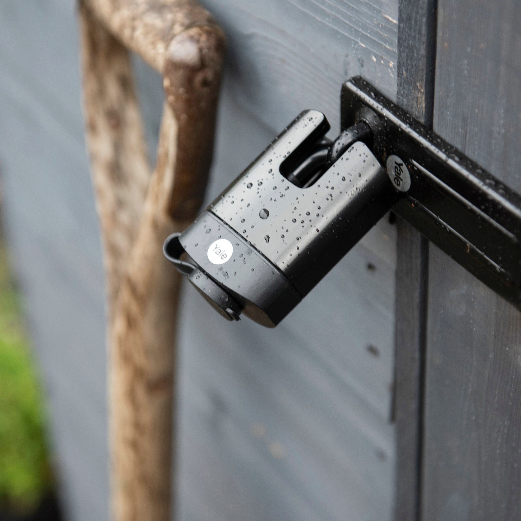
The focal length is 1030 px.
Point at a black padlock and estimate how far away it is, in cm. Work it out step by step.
Position in the image: (284, 221)
Edge pixels: (202, 294), (371, 139)
Size in pixels = sqrt((371 - 202)**2 + (294 - 139)**2) = 229 px
Real size ~ 10.1 cm
Distance from the camera = focal length * real size / size in pixels = 1030 * 10.1 / 229 = 45.4 cm
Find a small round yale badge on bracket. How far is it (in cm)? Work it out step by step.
Position in the image: (398, 173)
Edge pixels: (390, 155), (405, 191)
Size in pixels = sqrt((405 - 390)**2 + (191 - 155)**2) = 39 px
Real size ~ 1.7 cm
Distance from the camera = focal length * real size / size in pixels = 1030 * 1.7 / 39 = 44.9 cm
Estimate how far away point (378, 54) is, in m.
0.454
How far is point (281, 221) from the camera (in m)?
0.448
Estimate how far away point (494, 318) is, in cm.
45.5
